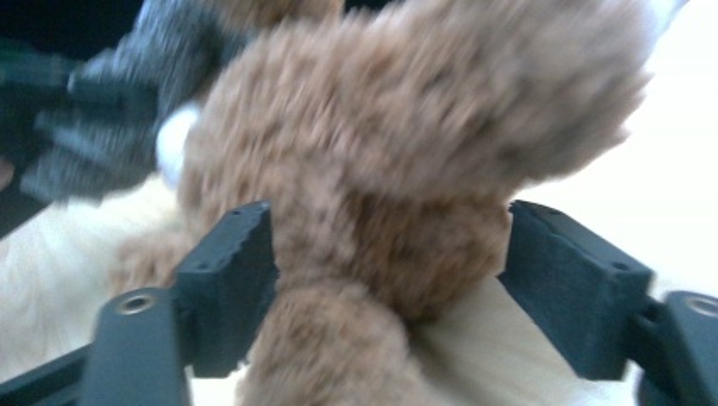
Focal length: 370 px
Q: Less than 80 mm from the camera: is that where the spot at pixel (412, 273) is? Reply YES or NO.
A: NO
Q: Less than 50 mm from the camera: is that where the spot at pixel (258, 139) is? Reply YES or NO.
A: NO
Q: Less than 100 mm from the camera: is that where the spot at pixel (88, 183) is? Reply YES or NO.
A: NO
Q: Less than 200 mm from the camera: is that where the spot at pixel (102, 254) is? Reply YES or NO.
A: NO
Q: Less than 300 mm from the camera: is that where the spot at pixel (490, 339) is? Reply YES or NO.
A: YES
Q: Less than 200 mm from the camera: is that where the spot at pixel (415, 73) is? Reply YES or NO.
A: YES
